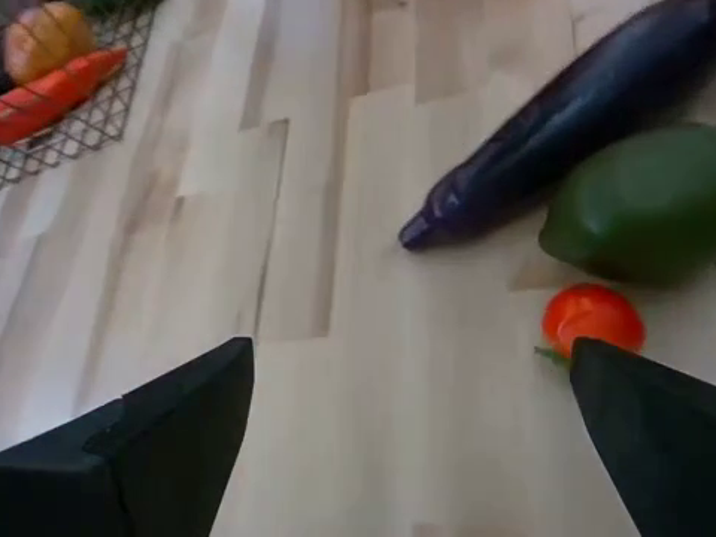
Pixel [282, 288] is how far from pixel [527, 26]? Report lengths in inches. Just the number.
7.9

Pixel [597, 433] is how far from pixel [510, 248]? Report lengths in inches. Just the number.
5.2

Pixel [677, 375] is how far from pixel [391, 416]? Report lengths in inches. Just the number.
5.5

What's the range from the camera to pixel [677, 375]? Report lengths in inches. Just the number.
3.2

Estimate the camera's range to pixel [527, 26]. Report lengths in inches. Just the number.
10.6

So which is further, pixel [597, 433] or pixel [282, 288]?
pixel [282, 288]

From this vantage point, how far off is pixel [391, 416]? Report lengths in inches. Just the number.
8.2

